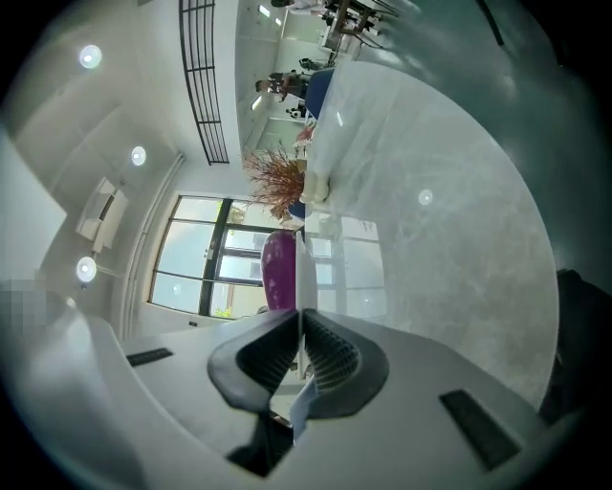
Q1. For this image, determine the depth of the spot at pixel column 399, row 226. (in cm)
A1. 17

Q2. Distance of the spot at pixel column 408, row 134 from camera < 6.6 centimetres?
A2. No.

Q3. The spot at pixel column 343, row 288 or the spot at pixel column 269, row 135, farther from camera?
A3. spot at pixel column 269, row 135

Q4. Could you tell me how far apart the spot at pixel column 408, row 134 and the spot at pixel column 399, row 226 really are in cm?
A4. 13

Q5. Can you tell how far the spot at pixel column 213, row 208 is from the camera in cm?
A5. 415

